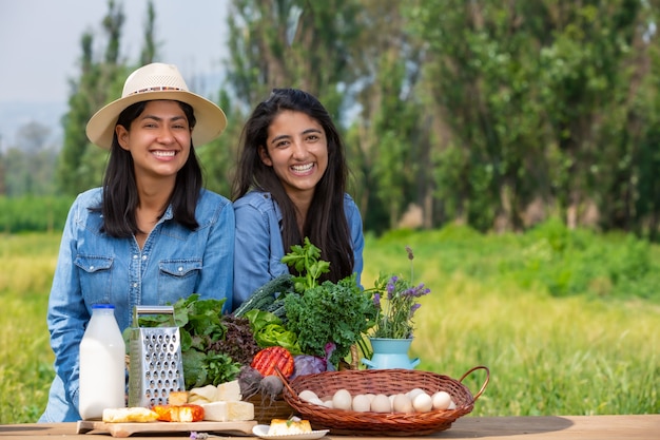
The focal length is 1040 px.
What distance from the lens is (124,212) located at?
3527 millimetres

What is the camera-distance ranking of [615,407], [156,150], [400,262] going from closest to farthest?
[156,150], [615,407], [400,262]

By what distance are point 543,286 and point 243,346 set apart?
11570mm

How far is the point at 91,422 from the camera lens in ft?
8.98

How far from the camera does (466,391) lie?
292 centimetres

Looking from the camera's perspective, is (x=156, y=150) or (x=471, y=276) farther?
(x=471, y=276)

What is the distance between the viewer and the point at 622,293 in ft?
45.9

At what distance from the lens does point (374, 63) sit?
39844 mm

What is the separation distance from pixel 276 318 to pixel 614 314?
331 inches

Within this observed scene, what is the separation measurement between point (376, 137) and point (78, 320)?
91.1ft

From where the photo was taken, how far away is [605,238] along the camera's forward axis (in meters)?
22.7

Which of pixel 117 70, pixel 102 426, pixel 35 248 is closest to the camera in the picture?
pixel 102 426

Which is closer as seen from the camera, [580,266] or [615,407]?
[615,407]

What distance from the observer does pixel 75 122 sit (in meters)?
37.3

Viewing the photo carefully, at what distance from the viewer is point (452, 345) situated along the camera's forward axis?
833 cm

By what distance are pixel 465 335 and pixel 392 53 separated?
2717 centimetres

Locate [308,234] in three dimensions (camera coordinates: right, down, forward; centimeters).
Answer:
(-8, 5, 386)

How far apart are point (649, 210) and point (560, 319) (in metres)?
17.4

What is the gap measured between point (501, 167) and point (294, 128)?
21680mm

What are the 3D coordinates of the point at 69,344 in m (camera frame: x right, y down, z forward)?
(-0.85, 0.41, 3.40)

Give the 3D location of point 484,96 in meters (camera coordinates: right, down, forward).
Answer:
(3.67, -2.93, 24.78)

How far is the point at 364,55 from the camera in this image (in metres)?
40.1

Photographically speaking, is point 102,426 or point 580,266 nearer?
point 102,426
